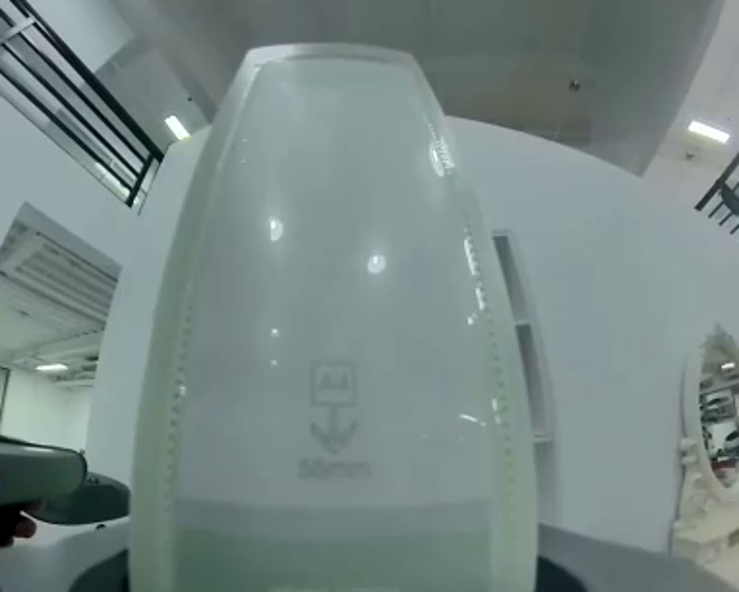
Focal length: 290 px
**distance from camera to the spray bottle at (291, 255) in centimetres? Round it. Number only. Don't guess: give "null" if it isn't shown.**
null

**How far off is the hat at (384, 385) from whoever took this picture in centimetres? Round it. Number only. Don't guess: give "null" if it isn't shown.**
null

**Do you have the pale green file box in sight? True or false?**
true

